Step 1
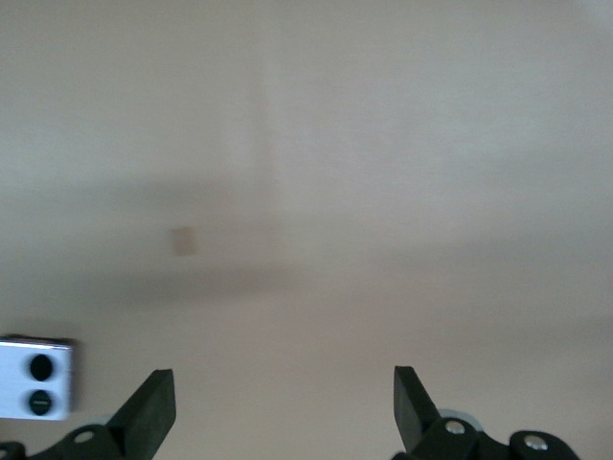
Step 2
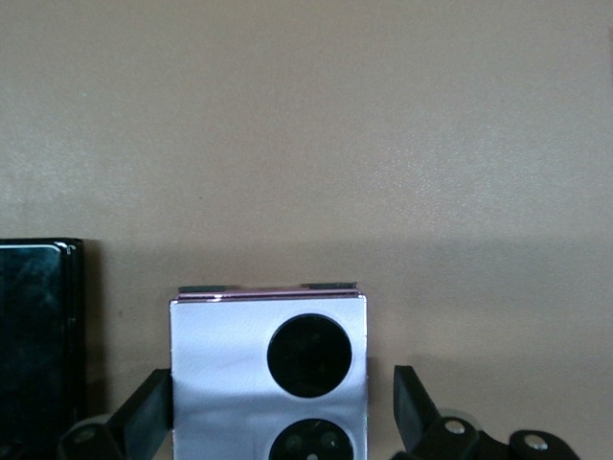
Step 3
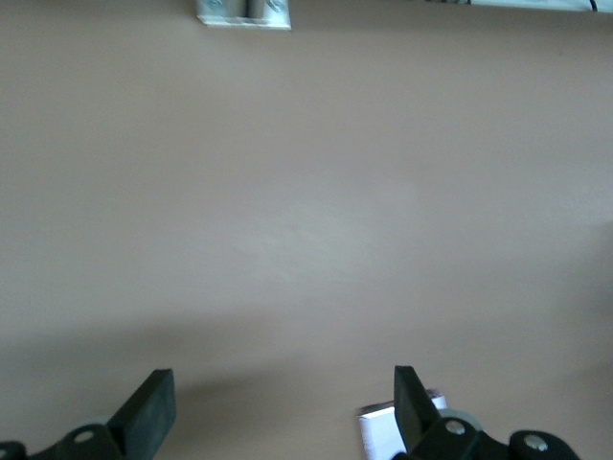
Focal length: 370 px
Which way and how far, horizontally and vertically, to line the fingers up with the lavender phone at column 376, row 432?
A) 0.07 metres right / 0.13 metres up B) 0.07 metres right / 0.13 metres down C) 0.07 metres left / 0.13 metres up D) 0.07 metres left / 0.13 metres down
B
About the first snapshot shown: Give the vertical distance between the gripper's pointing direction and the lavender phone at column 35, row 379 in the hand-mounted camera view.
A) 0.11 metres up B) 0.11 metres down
B
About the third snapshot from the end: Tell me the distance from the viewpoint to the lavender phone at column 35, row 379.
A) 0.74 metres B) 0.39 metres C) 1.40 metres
B
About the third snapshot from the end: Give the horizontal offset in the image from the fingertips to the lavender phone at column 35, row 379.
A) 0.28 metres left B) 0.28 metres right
A
